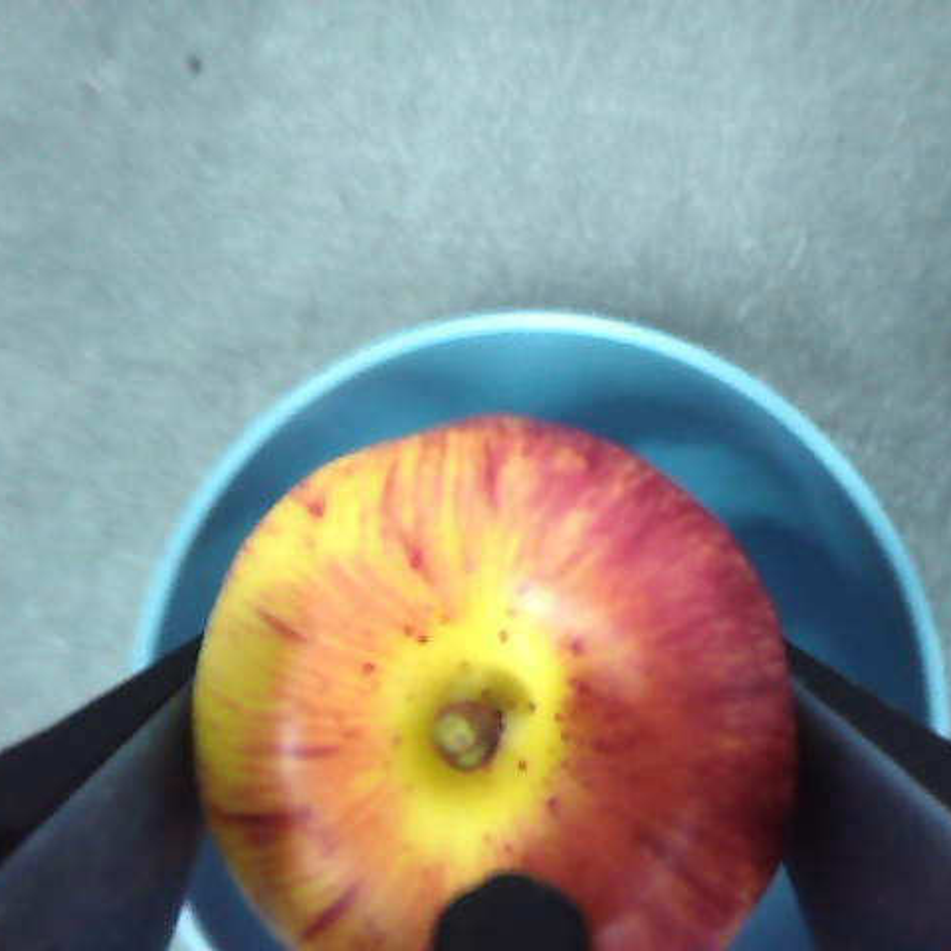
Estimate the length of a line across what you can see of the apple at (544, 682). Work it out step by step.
Physical size ≈ 6.3 cm
Endpoints: (197, 682), (787, 682)
Apparent size = 787 - 197 = 590 px
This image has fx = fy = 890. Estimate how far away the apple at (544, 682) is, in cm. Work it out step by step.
Distance from the camera = focal length * physical size / apparent size = 890 * 6.3 / 590 = 9.5 cm
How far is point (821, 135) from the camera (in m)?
0.197
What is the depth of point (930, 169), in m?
0.193
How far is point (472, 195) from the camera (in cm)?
20.6
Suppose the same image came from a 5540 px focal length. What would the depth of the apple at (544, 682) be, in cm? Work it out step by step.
Distance from the camera = focal length * physical size / apparent size = 5540 * 6.3 / 590 = 59.2 cm
